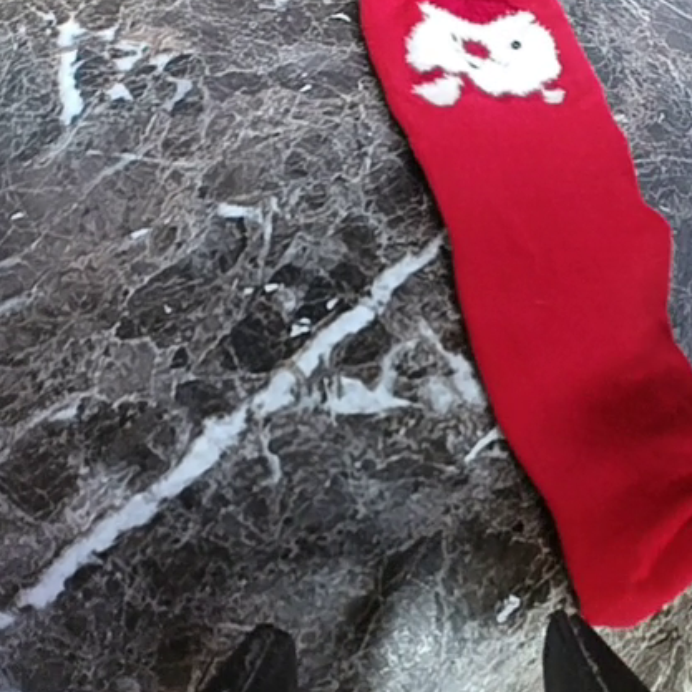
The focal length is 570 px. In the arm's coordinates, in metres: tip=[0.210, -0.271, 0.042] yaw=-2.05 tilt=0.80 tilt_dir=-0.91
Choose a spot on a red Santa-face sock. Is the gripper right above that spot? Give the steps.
Red Santa-face sock: pixel (493, 90)
Going straight down, the gripper lands at: (357, 612)
Offset right in the picture ≈ 0.040 m
Offset up in the picture ≈ 0.153 m
Picture right, in the arm's axes = (cos(yaw), sin(yaw)) = (cos(-2.05), sin(-2.05)) = (-0.461, -0.887)
Picture up, in the arm's axes = (-sin(yaw), cos(yaw)) = (0.887, -0.461)
Move = offset right × picture right + offset up × picture up = 0.040 × (-0.461, -0.887) + 0.153 × (0.887, -0.461) = (0.117, -0.106) m
Goal = tip + move = (0.210, -0.271) + (0.117, -0.106) = (0.327, -0.377) m
Length of the move = √(0.117² + (-0.106)²) = 0.158 m
Lined up (within 0.02 m)? 0.158 ≥ 0.02, so no
